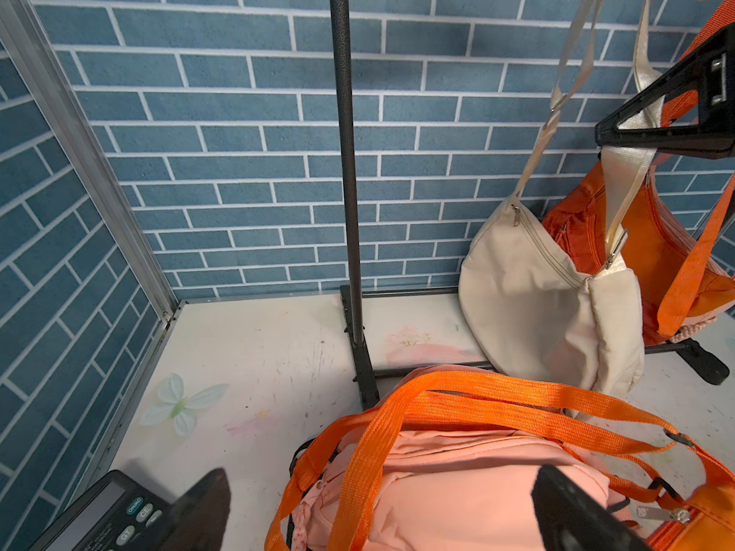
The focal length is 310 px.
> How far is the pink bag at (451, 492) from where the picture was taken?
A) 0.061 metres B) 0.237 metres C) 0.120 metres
B
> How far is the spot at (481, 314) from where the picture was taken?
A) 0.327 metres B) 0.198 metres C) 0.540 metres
C
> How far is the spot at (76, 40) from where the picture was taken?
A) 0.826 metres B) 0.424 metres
B
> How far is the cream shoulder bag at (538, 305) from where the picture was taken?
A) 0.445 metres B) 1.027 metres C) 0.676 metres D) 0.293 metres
A
